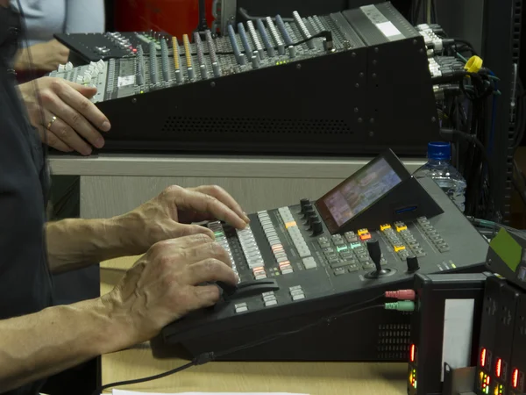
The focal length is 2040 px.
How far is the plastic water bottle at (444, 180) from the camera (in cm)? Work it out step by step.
Edge pixels: (413, 172), (464, 210)
Actual size ≈ 7.8 cm
Size in the image = √((464 − 413)² + (210 − 172)²) = 64 px
Distance = focal length × actual size / size in the image = 2040 × 7.8 / 64 = 248.6 cm
